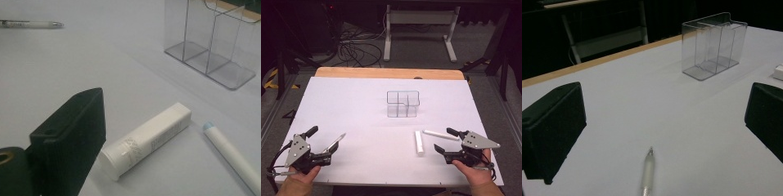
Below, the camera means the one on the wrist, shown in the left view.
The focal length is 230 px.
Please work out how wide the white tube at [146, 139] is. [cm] 2.4 centimetres
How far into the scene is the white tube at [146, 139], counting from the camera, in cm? 18.3 centimetres
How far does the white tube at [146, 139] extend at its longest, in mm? 91 millimetres
